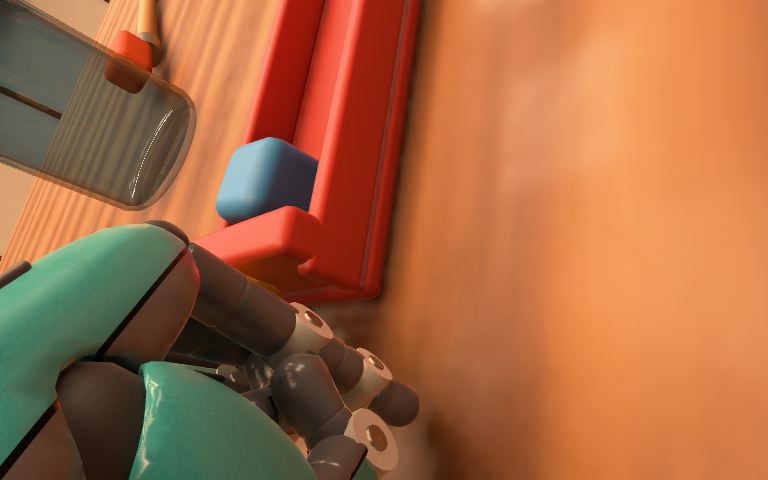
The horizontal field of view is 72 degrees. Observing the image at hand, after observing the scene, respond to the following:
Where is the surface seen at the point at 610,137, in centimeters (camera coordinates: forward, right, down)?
(11.1, 4.7, -2.1)

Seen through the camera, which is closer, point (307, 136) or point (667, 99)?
point (667, 99)

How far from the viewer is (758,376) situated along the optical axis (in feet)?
0.259

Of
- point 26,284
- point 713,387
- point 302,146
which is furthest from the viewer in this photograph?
point 302,146

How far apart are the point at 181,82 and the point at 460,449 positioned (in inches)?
13.11

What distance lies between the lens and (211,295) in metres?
0.087

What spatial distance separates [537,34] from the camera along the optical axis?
0.450 feet

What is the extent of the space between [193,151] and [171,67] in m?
0.141

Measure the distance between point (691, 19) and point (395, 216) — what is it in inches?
3.26

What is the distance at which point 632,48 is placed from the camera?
0.115 meters

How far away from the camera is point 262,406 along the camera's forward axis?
8.8 cm

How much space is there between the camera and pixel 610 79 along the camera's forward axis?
0.381 ft

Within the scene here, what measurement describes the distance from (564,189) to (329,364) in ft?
0.203

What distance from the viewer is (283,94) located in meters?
0.194

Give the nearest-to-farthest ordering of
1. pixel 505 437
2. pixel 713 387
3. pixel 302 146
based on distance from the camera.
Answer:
1. pixel 713 387
2. pixel 505 437
3. pixel 302 146

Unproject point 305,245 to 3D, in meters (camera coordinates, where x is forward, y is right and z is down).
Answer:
(0.127, -0.019, 0.001)

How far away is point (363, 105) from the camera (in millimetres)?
150

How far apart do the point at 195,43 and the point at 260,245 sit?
30.0 centimetres

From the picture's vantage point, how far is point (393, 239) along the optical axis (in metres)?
0.148

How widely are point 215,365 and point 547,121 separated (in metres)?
0.094

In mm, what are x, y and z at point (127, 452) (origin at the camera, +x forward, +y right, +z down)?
(51, -25, 21)

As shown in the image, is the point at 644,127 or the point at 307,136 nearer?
the point at 644,127

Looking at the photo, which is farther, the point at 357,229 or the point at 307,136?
the point at 307,136
